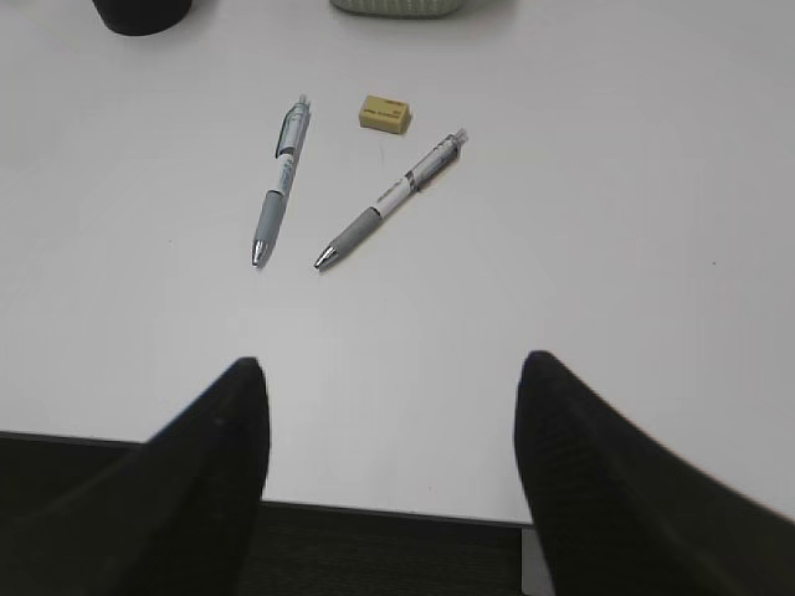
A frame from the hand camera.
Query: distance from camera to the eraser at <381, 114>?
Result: The camera is 43.4 centimeters from the eraser at <381, 114>.
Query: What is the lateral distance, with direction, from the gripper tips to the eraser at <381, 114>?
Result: 0.2 centimeters to the left, more or less.
